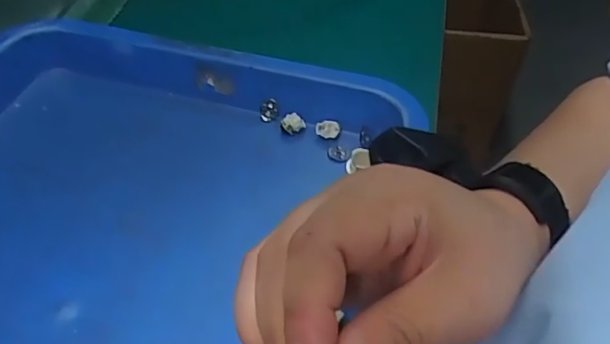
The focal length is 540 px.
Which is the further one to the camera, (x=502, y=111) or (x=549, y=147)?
(x=502, y=111)

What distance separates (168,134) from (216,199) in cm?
7.0

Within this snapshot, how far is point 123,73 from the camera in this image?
43.0 cm

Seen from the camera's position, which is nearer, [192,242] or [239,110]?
[192,242]

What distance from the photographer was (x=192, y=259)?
33.9cm

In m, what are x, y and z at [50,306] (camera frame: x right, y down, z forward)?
(-0.142, 0.075, 0.304)

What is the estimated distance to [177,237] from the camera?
1.162 ft

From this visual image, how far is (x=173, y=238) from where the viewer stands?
0.352m

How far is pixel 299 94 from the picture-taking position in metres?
0.406

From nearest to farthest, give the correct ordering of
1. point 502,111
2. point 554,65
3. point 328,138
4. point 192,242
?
point 192,242, point 328,138, point 502,111, point 554,65

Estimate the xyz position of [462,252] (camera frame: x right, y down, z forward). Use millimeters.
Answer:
(53, 27, 183)

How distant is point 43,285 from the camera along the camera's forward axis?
12.24 inches

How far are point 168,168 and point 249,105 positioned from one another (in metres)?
0.079

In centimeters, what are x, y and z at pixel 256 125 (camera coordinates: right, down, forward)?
(-3.7, -3.5, 41.8)

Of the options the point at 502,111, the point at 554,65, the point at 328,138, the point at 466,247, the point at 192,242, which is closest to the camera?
the point at 466,247

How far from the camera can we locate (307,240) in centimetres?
16.4

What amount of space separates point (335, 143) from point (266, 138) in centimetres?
5.4

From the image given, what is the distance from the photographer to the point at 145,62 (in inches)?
16.76

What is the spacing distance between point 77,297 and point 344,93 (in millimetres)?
220

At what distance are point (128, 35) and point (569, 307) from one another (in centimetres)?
36.7

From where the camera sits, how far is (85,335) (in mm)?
296

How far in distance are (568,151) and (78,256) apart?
0.955 ft

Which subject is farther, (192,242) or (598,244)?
(192,242)
